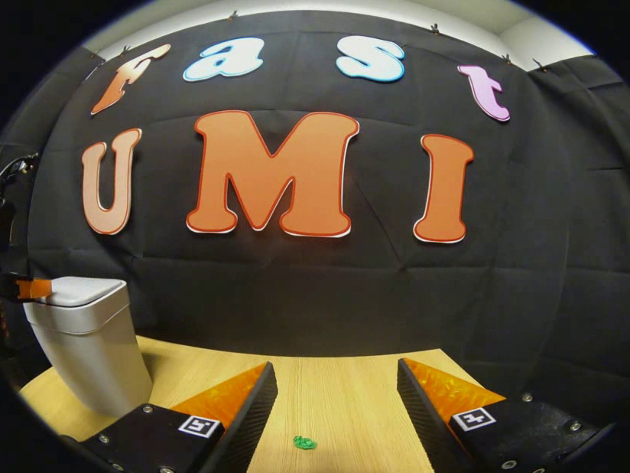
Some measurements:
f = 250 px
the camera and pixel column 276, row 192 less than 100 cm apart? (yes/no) Yes.
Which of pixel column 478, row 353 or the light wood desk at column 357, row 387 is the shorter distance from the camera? The light wood desk at column 357, row 387 is closer.
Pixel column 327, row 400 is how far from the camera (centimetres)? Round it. Roughly 49 cm from the viewpoint.
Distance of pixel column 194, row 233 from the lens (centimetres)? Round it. Its depth is about 61 cm.
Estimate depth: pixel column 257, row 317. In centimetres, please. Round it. About 66 cm.
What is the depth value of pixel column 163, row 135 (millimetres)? 560 mm from the camera.
